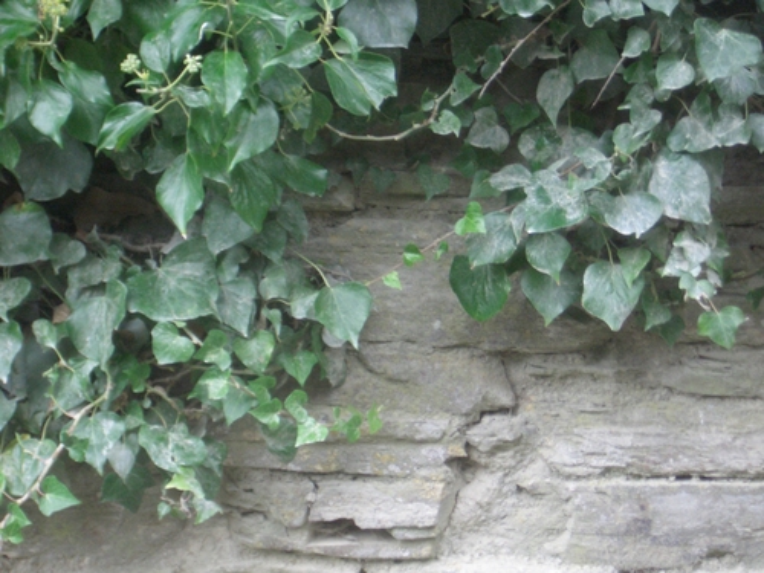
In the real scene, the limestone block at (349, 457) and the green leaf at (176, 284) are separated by 24.2 cm, point to point.
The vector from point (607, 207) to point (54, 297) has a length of 46.7 cm.
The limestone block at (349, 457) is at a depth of 115.8 cm.
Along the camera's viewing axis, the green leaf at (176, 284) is 103.4 cm out.
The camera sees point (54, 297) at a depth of 108.4 cm.
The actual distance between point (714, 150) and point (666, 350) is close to 20.4 cm.
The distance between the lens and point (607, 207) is 102.2 cm.
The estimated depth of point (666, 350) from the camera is 116.3 cm.
